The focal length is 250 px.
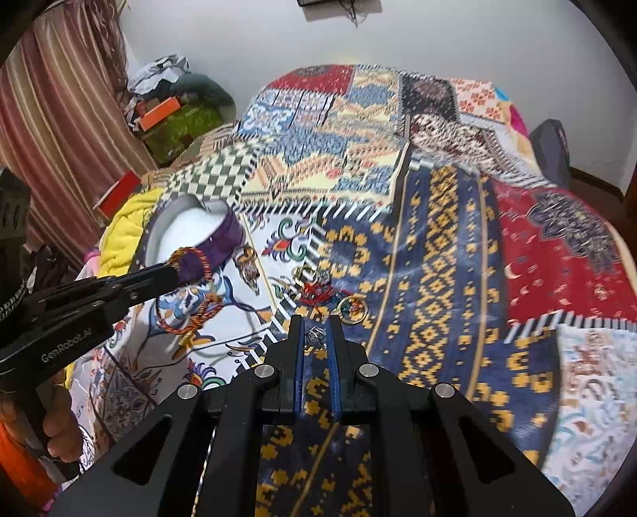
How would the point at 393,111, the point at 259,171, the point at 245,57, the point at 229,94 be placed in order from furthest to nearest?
the point at 229,94 → the point at 245,57 → the point at 393,111 → the point at 259,171

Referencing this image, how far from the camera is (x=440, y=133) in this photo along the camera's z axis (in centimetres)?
40.1

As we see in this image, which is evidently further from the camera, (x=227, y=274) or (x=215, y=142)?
(x=215, y=142)

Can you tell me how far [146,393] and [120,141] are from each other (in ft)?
6.30

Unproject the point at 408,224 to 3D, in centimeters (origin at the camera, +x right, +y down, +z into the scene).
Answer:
(7.7, -3.0, 18.0)

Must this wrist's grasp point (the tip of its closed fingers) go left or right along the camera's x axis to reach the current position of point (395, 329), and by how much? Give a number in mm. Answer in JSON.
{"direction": "right", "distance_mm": 55}

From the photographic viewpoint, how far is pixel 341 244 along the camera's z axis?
195 mm

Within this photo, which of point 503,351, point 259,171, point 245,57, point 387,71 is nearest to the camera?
point 503,351

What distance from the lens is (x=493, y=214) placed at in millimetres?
157

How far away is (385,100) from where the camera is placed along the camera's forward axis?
1.557ft

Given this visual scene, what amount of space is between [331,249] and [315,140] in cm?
15.5

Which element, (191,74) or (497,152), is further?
(191,74)

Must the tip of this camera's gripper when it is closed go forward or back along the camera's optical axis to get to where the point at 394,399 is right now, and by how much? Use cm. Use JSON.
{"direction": "back", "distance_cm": 6.9}

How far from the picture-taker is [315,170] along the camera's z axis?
23.1 cm

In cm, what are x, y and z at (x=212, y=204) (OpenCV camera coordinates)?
(-9.8, -5.9, 22.9)

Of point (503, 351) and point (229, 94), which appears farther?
point (229, 94)

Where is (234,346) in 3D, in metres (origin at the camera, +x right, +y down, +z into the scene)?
(-0.052, 0.057, 0.156)

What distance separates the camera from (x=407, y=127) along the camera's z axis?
434mm

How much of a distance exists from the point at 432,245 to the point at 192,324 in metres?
0.20

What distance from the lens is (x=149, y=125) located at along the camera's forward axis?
112.0 cm

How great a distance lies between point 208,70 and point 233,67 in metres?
0.21

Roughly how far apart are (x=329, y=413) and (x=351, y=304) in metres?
0.08

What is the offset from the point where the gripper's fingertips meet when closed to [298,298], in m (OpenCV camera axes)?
(-0.010, -0.011, 0.050)

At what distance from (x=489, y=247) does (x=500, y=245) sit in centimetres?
1.1

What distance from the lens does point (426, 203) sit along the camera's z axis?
0.18 meters

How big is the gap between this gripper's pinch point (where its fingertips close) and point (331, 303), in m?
0.05

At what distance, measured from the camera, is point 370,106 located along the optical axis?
47.6 cm
